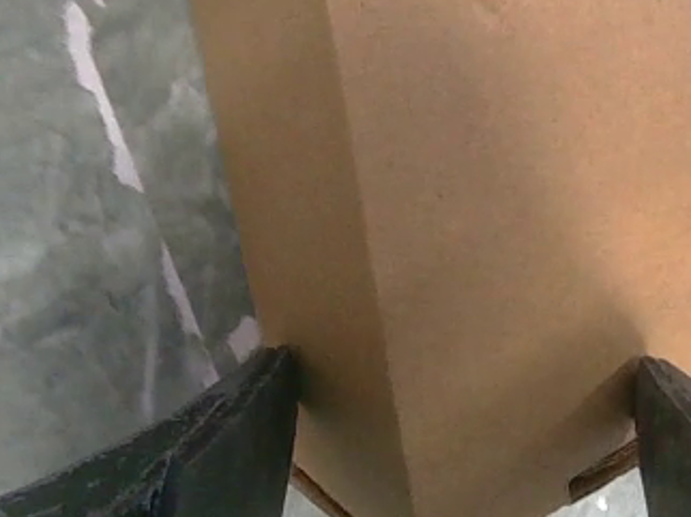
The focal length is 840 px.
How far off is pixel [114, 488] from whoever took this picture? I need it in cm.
9.0 cm
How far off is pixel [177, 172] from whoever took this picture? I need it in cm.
15.0 cm
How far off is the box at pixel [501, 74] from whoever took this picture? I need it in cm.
11.8 cm
